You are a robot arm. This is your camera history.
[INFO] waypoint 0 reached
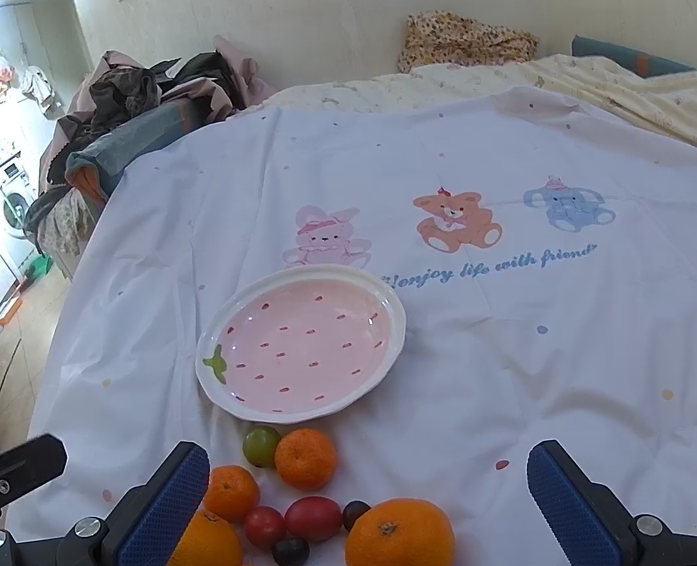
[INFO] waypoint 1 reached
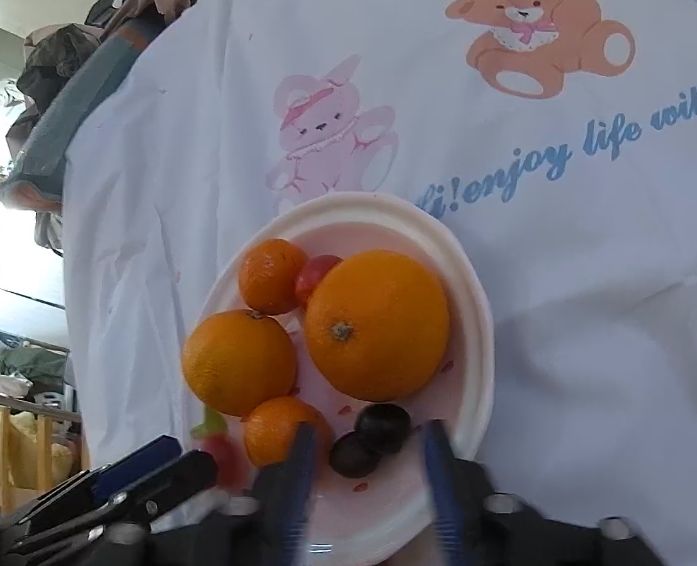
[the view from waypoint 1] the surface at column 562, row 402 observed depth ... 12 cm
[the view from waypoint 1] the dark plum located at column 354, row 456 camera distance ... 16 cm
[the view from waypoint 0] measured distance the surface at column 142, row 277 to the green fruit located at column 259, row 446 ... 34 cm
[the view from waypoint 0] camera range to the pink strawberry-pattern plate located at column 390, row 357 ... 31 cm
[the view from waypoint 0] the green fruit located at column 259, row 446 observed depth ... 26 cm
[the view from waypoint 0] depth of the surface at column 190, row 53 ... 135 cm
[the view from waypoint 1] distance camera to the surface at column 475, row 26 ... 21 cm
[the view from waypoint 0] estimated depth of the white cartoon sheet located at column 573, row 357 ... 28 cm
